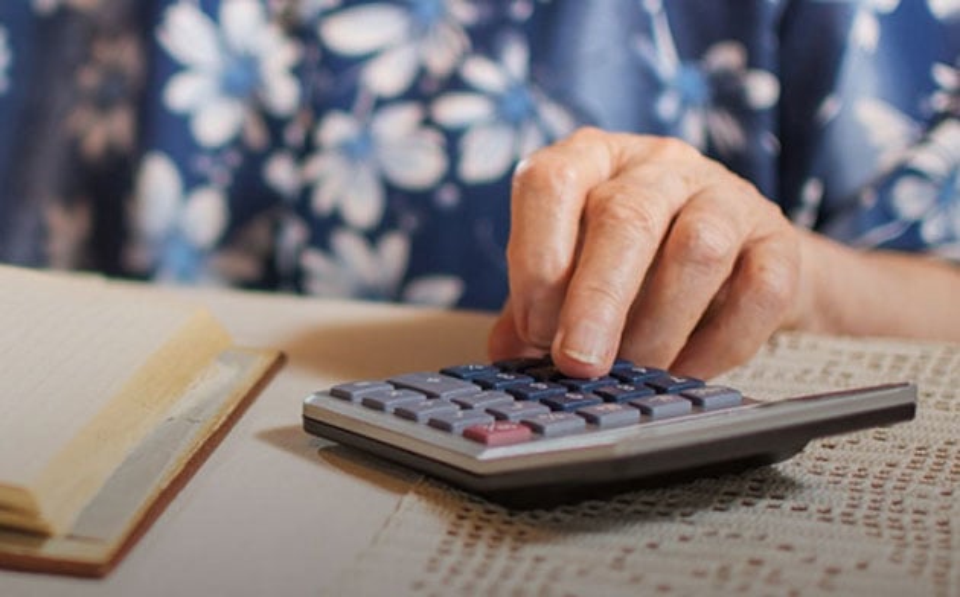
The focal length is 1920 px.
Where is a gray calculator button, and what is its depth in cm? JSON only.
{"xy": [435, 384], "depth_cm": 49.8}
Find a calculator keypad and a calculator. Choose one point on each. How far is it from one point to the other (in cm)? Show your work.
Calculator keypad: pixel (537, 401), depth ≈ 48.0 cm
Calculator: pixel (582, 425), depth ≈ 45.5 cm
Gap in the image plane ≈ 1.1 cm
Depth gap = 48.0 - 45.5 = 2.5 cm
Straight-line distance = sqrt(gap in the image plane^2 + depth gap^2) = sqrt(1.1^2 + 2.5^2) = 2.7 cm
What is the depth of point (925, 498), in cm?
46.4
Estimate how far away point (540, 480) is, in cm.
43.5
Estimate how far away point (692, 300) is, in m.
0.562
